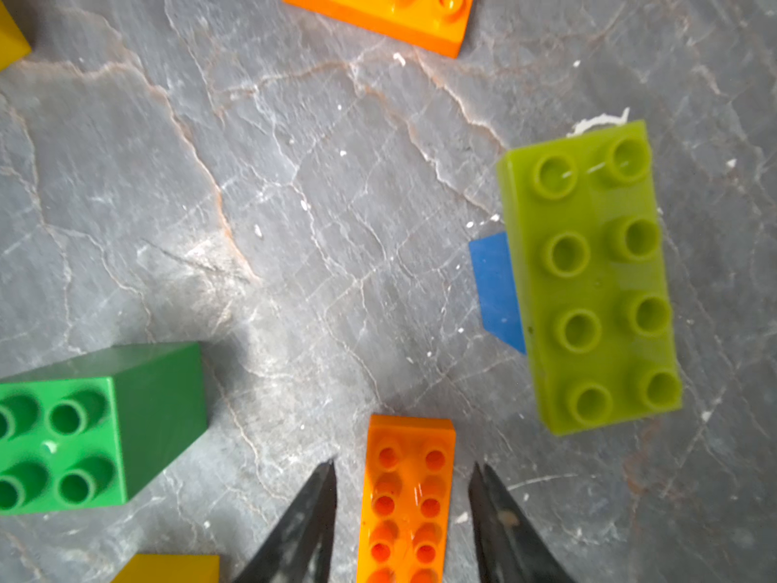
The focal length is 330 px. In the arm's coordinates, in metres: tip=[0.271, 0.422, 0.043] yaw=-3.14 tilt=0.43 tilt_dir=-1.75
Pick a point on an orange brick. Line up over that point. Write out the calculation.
Orange brick: at (411, 446)
Spot straight below the gripper: (406, 448)
Error right in the image ≈ 0.001 m
Error up in the image ≈ 0.001 m
Image right, in the arm's axes = (cos(yaw), sin(yaw)) = (cos(-3.14), sin(-3.14)) = (-1.000, -0.002)
Image up, in the arm's axes = (-sin(yaw), cos(yaw)) = (0.002, -1.000)
Move = error right × image right + error up × image up = 0.001 × (-1.000, -0.002) + 0.001 × (0.002, -1.000) = (-0.001, -0.001) m
New position = tip + move = (0.271, 0.422) + (-0.001, -0.001) = (0.270, 0.421) m
Length of the move = √((-0.001)² + (-0.001)²) = 0.001 m
Lined up already (within 0.02 m)? 0.001 < 0.02, so yes
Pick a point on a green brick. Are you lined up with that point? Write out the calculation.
Green brick: at (576, 185)
Spot straight below the gripper: (406, 448)
Error right in the image ≈ 0.033 m
Error up in the image ≈ 0.074 m
Image right, in the arm's axes = (cos(yaw), sin(yaw)) = (cos(-3.14), sin(-3.14)) = (-1.000, -0.002)
Image up, in the arm's axes = (-sin(yaw), cos(yaw)) = (0.002, -1.000)
Move = error right × image right + error up × image up = 0.033 × (-1.000, -0.002) + 0.074 × (0.002, -1.000) = (-0.033, -0.074) m
New position = tip + move = (0.271, 0.422) + (-0.033, -0.074) = (0.238, 0.348) m
Length of the move = √((-0.033)² + (-0.074)²) = 0.081 m
Lined up (within 0.02 m)? 0.081 ≥ 0.02, so no
